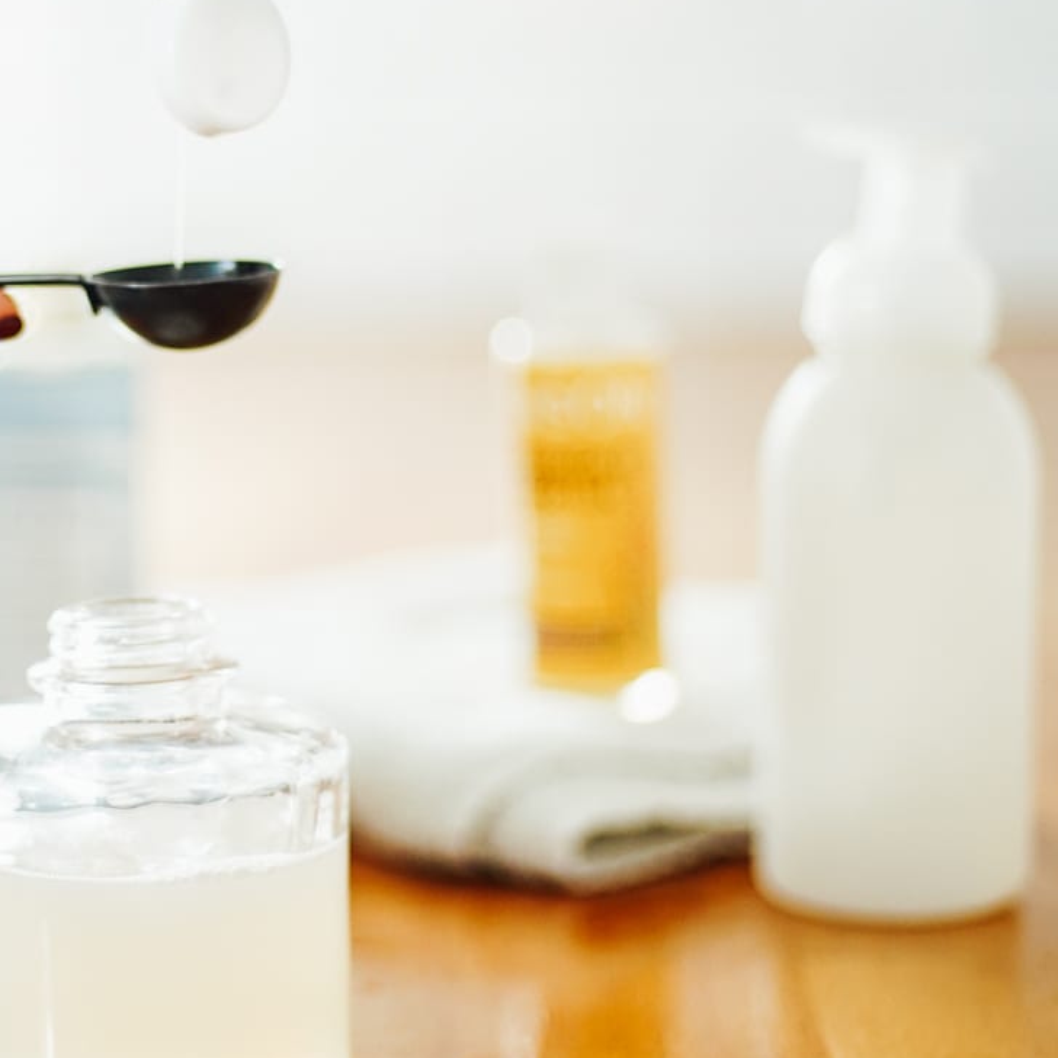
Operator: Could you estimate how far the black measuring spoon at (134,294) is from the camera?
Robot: 710mm
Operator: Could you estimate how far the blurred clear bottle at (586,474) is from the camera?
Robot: 932mm
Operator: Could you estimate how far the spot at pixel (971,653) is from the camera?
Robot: 798mm
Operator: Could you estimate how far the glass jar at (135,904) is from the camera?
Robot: 678mm
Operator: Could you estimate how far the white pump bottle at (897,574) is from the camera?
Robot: 796mm
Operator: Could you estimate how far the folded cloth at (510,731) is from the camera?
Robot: 850mm
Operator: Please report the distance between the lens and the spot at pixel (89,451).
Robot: 897mm
